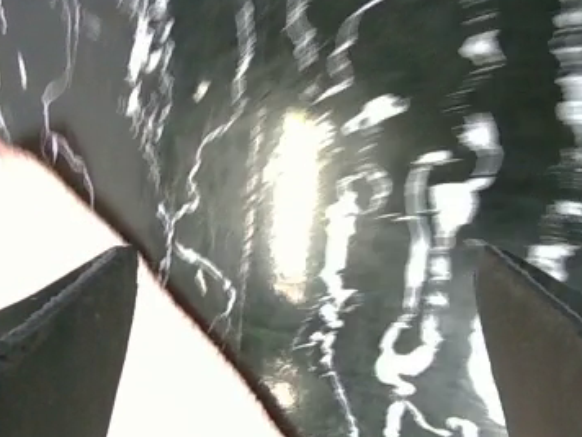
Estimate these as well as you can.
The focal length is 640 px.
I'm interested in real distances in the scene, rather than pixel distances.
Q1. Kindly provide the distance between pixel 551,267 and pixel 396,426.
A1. Around 9.8 cm

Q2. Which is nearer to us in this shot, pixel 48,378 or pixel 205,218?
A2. Pixel 48,378

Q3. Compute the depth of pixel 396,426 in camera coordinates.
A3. Around 28.4 cm

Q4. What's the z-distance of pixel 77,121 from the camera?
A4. Around 31.4 cm

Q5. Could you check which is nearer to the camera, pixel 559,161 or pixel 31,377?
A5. Pixel 31,377

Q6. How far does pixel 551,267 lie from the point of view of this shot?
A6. Around 24.7 cm

